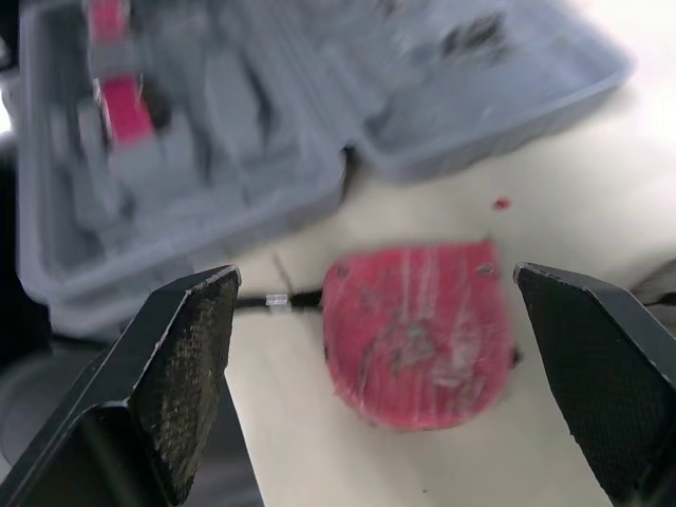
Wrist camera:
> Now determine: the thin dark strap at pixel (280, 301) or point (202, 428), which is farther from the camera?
the thin dark strap at pixel (280, 301)
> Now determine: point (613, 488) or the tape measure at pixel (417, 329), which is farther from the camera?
the tape measure at pixel (417, 329)
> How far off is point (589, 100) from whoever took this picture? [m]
Its depth is about 0.169 metres.
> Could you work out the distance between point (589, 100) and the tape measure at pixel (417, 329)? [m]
The distance is about 0.123 metres.
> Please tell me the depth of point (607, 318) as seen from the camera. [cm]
It's 6.7 centimetres away.
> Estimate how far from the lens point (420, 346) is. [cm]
It's about 12.9 centimetres away.
